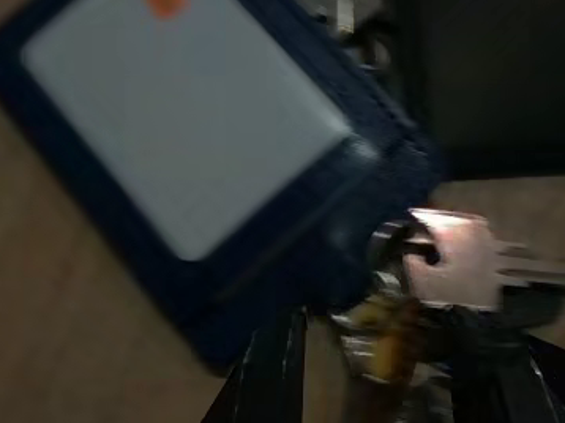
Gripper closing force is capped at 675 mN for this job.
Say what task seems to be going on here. The gripper seems to be reaching for the metal bunch attached to or lying beside the blue holder.
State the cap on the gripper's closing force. 675 mN
How far does the camera sit from the blue card holder seen at 191,128, in cm? Tell me briefly. Close to 15.4 cm.
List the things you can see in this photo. A dark blue holder with a pale panel, a cluster of shiny metal pieces that look like keys, a black object and dark gripper fingers on a brownish surface.
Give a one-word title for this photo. Keys
What's the as-the-crow-flies distance from pixel 499,291 to the blue card holder seen at 191,128, in cm? Answer in a sentence. They're about 8.2 cm apart.
What's the depth to pixel 499,291, in cm? Tell me briefly. About 14.5 cm from the camera.
